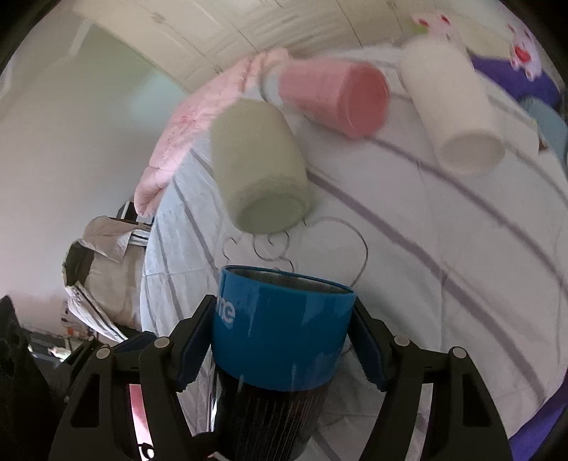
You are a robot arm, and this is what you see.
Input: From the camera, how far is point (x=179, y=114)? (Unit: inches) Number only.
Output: 46.0
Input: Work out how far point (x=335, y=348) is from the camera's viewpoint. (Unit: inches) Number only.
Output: 3.2
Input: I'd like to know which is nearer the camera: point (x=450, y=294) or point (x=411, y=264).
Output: point (x=450, y=294)
